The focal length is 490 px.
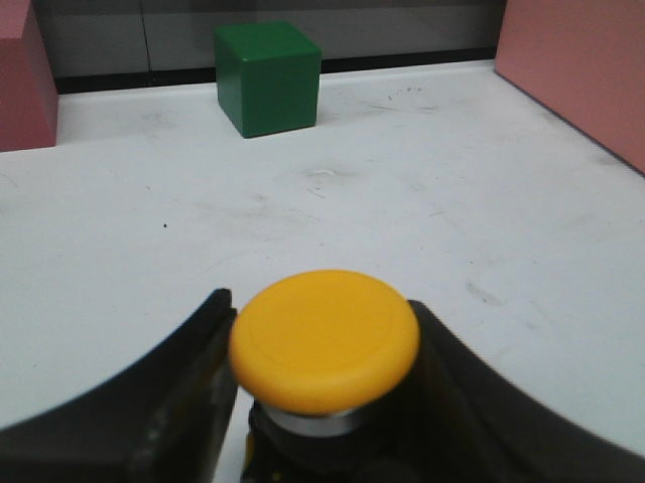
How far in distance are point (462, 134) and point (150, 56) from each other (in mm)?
214

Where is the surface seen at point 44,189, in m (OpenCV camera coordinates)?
(-0.136, -0.014, 0.244)

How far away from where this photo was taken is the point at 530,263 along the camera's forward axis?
9.18 inches

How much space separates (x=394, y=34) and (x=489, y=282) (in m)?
0.240

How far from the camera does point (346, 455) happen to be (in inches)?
3.79

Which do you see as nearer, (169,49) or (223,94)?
(223,94)

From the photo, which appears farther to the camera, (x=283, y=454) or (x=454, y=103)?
(x=454, y=103)

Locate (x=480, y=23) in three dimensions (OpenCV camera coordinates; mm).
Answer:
(127, -159, 404)

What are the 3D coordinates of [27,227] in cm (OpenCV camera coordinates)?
(-13.2, 0.4, 22.2)

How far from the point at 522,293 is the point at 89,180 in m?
0.215

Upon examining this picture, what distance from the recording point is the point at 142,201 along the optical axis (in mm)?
243

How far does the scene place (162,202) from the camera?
0.244 m

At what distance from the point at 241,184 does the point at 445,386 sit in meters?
0.195

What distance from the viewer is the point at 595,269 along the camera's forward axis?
234mm

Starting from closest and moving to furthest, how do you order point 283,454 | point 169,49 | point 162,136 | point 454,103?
point 283,454, point 162,136, point 169,49, point 454,103

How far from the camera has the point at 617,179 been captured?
29.6cm

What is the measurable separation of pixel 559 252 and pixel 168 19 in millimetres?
270

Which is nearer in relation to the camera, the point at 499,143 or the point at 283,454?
the point at 283,454

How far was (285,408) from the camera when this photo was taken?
0.086 m

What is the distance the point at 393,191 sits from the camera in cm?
26.9

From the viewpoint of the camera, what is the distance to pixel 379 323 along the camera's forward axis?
9.8 centimetres

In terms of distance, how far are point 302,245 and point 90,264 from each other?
0.091m

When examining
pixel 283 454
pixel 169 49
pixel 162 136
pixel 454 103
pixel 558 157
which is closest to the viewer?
pixel 283 454
